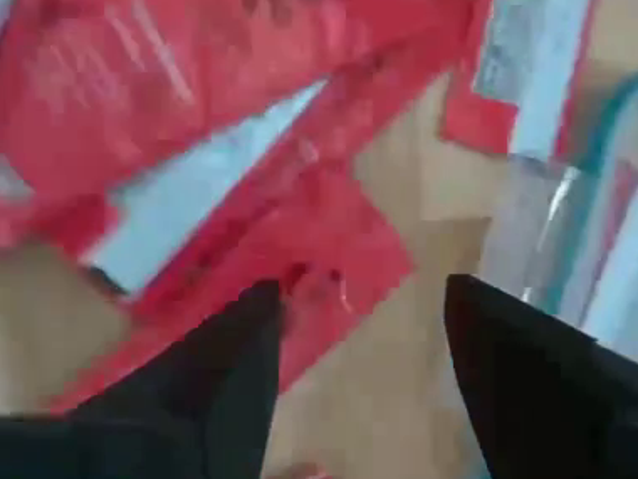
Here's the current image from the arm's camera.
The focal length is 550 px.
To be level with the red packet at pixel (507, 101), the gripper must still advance 7.1 centimetres.
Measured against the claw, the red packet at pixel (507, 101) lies right.
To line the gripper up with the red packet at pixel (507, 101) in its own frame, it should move 4.7 centimetres right and 3.0 centimetres up.
